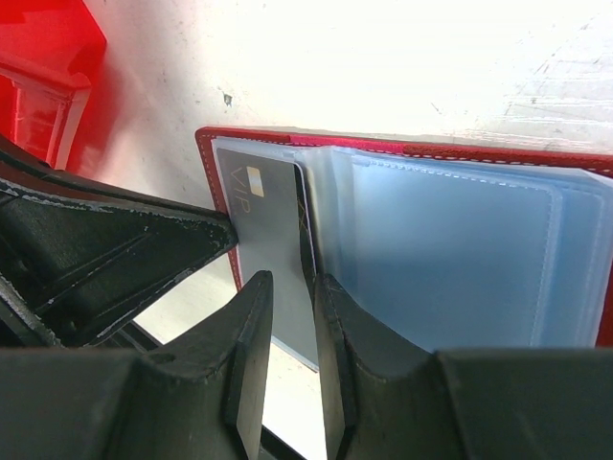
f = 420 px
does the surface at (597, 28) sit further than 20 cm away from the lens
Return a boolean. False
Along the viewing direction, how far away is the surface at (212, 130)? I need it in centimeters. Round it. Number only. 17
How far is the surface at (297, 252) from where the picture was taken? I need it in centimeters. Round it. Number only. 16
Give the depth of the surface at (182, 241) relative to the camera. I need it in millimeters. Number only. 172
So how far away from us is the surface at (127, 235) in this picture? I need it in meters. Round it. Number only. 0.16
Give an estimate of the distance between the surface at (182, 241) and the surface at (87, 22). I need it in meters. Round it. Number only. 0.12
